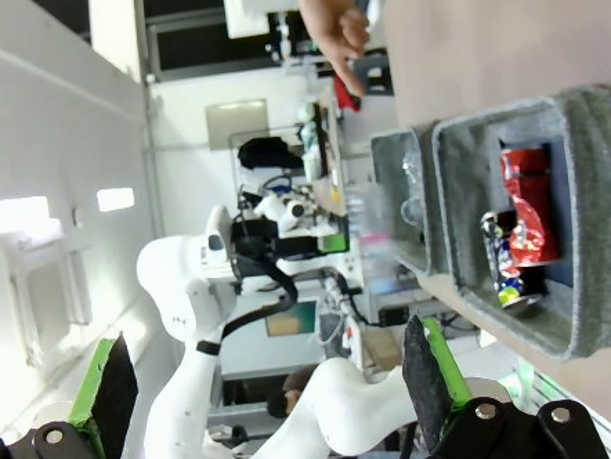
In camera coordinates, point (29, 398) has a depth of 234cm.
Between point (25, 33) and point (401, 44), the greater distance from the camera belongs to point (25, 33).
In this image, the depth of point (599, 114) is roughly 35cm.
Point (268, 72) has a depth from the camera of 578cm.
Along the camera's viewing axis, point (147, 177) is 562cm out.
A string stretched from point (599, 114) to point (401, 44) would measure 64cm.
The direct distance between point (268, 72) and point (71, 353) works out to 401cm.
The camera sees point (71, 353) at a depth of 300cm.
